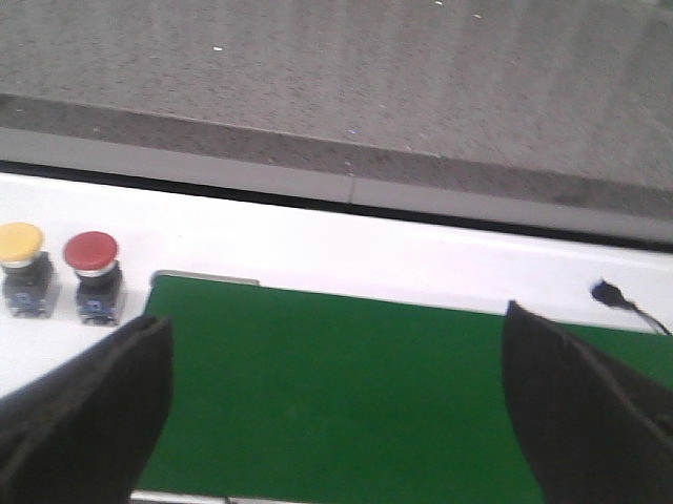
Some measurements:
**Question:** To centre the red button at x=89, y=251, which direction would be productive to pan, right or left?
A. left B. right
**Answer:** A. left

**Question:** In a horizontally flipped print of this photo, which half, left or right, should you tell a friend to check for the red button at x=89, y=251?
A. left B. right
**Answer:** B. right

